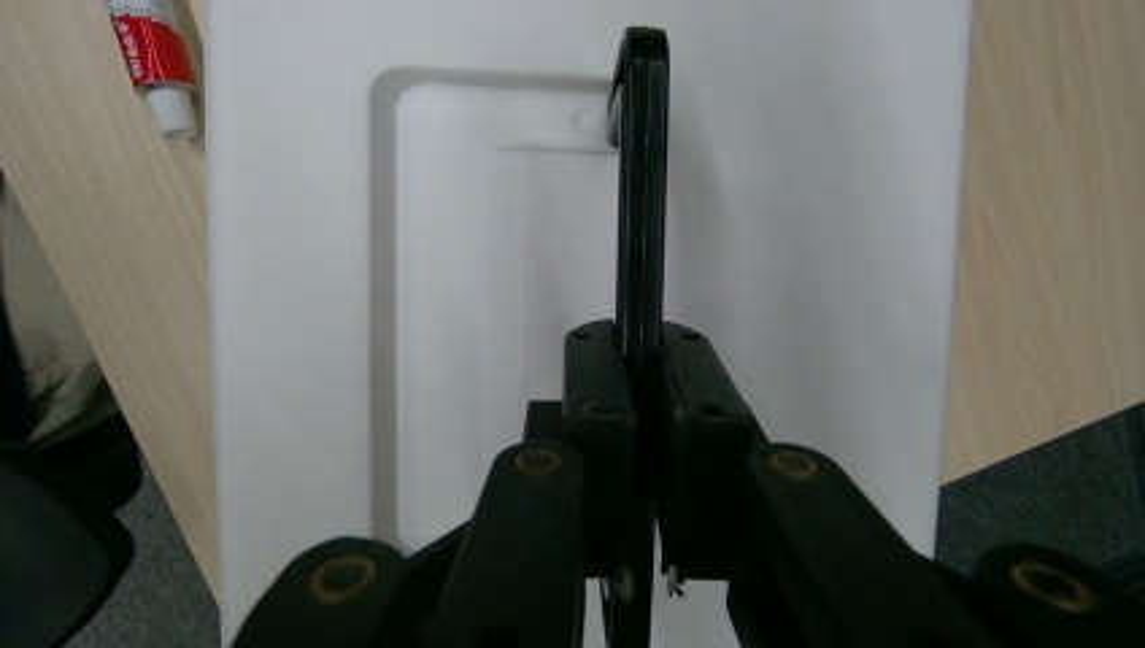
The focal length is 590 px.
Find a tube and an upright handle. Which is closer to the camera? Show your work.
Tube: at (149, 52), depth ≈ 23.0 cm
Upright handle: at (644, 203), depth ≈ 8.9 cm
Compare the depths: 8.9 < 23.0
Closer: upright handle
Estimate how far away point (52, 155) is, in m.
0.248
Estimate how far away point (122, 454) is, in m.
0.431
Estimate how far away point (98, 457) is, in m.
0.417
